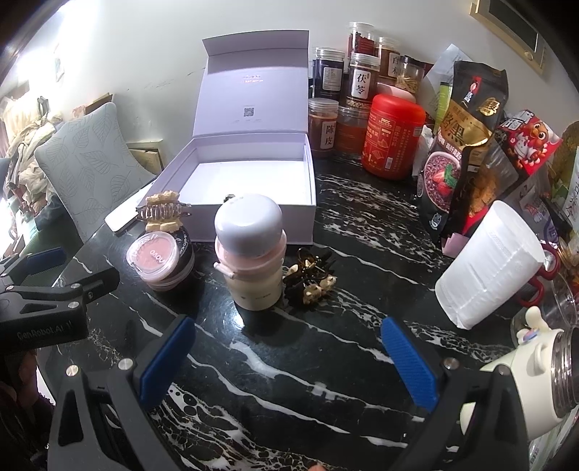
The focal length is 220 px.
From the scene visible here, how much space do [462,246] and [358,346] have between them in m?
0.21

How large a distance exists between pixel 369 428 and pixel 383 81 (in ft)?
1.88

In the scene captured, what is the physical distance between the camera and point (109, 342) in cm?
17.3

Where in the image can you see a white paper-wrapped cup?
(489, 268)

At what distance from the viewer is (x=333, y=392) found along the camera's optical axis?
16.1 cm

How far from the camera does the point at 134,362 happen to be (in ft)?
0.20

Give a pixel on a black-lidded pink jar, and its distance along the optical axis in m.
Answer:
(183, 266), 0.190 m

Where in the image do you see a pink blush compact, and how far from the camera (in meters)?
(154, 255), 0.176 meters

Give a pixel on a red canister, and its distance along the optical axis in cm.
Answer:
(393,136), 30.7 cm

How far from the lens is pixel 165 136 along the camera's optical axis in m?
0.76

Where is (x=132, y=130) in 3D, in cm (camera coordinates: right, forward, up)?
(-77.7, 79.2, 60.0)

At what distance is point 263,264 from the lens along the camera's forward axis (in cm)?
16.0

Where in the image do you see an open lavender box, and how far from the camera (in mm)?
[265, 215], 150 mm

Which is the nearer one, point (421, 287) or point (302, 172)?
point (421, 287)

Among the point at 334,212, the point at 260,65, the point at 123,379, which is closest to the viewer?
the point at 123,379

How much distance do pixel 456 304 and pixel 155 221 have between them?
332mm

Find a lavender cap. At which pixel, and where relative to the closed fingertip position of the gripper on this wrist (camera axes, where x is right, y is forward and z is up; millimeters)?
(252,253), offset (-26, 25, 34)

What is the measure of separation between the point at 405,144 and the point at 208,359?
416 mm

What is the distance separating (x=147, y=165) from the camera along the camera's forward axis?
872 mm

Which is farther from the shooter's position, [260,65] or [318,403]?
[260,65]

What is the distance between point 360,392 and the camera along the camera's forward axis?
15.9 cm

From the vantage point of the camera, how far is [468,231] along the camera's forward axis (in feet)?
0.71

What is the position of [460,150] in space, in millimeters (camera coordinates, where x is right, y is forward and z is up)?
(228, 205, 132)
